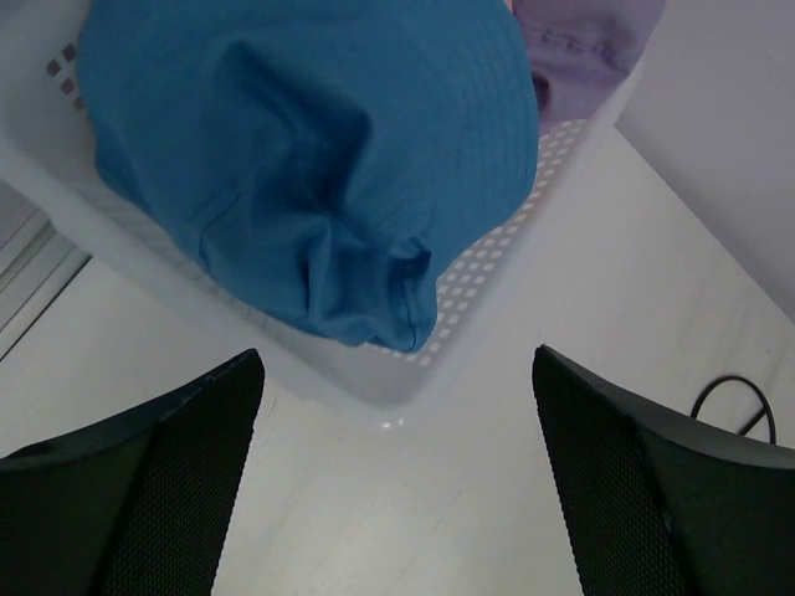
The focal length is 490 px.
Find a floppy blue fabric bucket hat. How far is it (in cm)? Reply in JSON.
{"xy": [311, 162], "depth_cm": 20.2}
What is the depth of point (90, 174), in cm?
23.1
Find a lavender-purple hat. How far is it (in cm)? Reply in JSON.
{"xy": [584, 50], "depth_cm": 26.3}
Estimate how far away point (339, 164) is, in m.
0.20
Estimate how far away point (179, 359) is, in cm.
31.6
